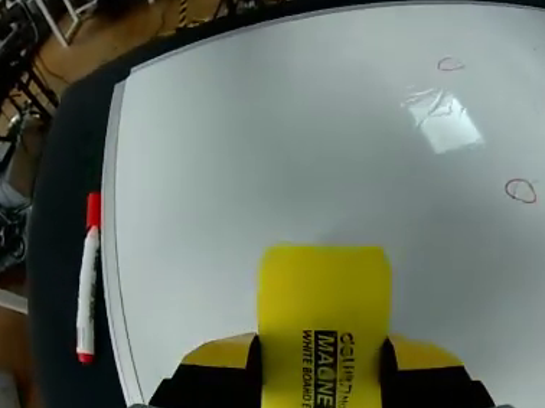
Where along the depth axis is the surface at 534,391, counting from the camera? Around 12.3 centimeters.
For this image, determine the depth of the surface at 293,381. The depth is 9.1 centimeters.
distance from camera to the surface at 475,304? It's about 16.5 centimeters away.
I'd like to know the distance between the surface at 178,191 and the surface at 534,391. It's about 32.1 centimeters.
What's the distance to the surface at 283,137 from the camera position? Its depth is about 25.2 centimeters.
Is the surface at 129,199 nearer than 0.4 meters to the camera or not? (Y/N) Y
